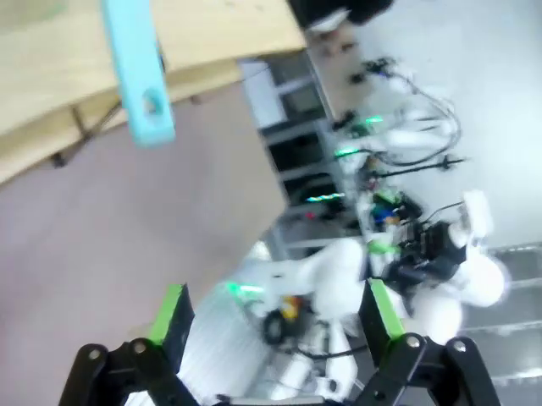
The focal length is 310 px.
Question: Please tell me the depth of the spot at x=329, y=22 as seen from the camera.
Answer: 1.729 m

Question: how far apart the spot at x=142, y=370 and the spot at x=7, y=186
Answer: 0.509 m

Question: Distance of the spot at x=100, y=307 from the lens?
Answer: 0.505 m

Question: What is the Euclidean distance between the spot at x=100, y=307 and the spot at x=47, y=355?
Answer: 0.149 m

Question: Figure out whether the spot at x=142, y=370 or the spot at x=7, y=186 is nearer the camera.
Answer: the spot at x=142, y=370

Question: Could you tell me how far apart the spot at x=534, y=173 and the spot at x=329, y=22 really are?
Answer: 2.737 m

